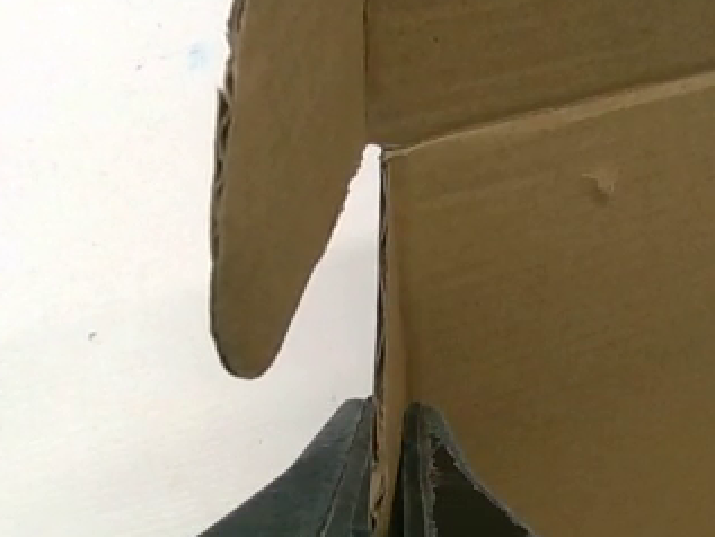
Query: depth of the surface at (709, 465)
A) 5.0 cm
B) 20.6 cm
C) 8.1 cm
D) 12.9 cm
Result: B
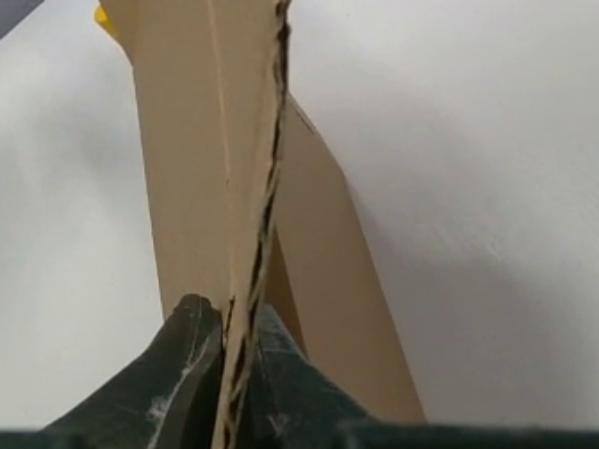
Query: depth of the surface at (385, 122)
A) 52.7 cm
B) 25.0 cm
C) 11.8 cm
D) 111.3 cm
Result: A
